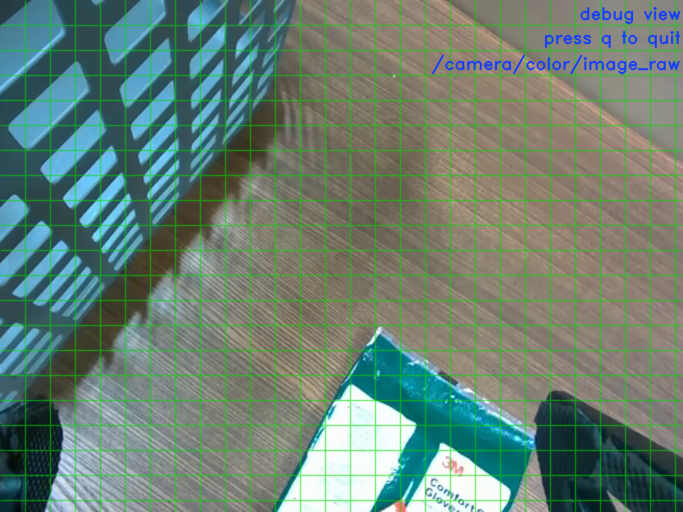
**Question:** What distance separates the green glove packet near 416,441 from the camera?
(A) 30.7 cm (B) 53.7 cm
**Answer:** A

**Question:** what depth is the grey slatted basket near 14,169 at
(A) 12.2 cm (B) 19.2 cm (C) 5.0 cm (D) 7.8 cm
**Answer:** A

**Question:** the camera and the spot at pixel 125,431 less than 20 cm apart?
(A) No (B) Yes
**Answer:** A

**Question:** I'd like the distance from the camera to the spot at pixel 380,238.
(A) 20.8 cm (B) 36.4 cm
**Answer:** B

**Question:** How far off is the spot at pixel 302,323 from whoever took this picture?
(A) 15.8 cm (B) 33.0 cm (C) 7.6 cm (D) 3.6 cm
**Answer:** B

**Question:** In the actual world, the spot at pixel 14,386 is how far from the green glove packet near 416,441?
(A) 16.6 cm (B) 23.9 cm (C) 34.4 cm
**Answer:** B

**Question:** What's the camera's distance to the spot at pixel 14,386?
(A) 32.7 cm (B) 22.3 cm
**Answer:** B

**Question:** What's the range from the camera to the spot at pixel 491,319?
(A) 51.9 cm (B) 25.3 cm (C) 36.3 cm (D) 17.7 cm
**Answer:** C

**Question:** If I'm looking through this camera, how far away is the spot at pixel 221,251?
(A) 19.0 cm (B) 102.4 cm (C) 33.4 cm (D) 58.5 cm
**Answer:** C

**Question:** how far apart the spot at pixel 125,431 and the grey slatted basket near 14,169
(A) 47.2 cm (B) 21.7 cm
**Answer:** B

